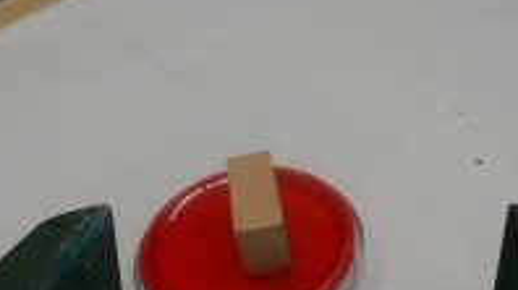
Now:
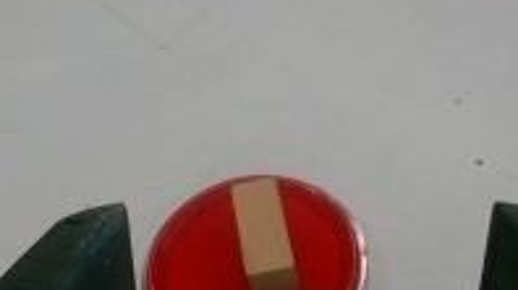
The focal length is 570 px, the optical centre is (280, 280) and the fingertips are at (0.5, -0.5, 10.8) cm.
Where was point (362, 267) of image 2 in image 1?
[357, 248]
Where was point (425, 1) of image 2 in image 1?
[427, 33]
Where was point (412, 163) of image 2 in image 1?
[412, 162]
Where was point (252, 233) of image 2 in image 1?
[243, 198]
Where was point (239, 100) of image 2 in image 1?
[245, 112]
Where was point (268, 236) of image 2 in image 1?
[260, 201]
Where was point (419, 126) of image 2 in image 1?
[420, 132]
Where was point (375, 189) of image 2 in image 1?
[375, 186]
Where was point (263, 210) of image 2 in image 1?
[257, 179]
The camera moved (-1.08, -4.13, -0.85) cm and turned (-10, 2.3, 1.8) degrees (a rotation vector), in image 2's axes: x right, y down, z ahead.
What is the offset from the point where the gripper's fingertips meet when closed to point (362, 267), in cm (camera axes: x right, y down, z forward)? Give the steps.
Same point in image 1: (357, 248)
Lens distortion: small
With the camera's turn undone = (357, 248) rotated by (10, -2.3, -1.8) degrees = (333, 144)
Disparity in y = 144 - 267 = -123 px
Pixels from centre = 144 - 280 = -136 px
Depth = (focal length · move down - pixels from centre · move ahead) / disparity = (570 · (-4.13) - (-136) · (-0.85)) / (-123) = (-2354.1 - 115.6) / (-123) = -2469.7 / (-123) = 20.1 cm
Right of the camera = (x - centre x) · depth / focal length = (362 - 280) · 20.1 / 570 = 2.9 cm
Down from the camera = (y - centre y) · depth / focal length = (267 - 280) · 20.1 / 570 = -0.5 cm
Offset = (right, down, depth) - fingertips = (2.9, -0.5, 20.1) - (0.5, -0.5, 10.8) = (2.4, 0.0, 9.3) cm
Between the fingers? no
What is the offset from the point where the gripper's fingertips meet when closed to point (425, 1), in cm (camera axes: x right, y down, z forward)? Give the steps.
Same point in image 1: (427, 33)
Lens distortion: small
With the camera's turn undone = (427, 33) rotated by (10, -2.3, -1.8) degrees = (406, -98)
Disparity in y = -98 - 1 = -99 px
Pixels from centre = -98 - 280 = -378 px
Depth = (focal length · move down - pixels from centre · move ahead) / disparity = (570 · (-4.13) - (-378) · (-0.85)) / (-99) = (-2354.1 - 321.3) / (-99) = -2675.4 / (-99) = 27.0 cm
Right of the camera = (x - centre x) · depth / focal length = (425 - 280) · 27.0 / 570 = 6.9 cm
Down from the camera = (y - centre y) · depth / focal length = (1 - 280) · 27.0 / 570 = -13.2 cm
Offset = (right, down, depth) - fingertips = (6.9, -13.2, 27.0) - (0.5, -0.5, 10.8) = (6.4, -12.7, 16.2) cm
Between the fingers? no
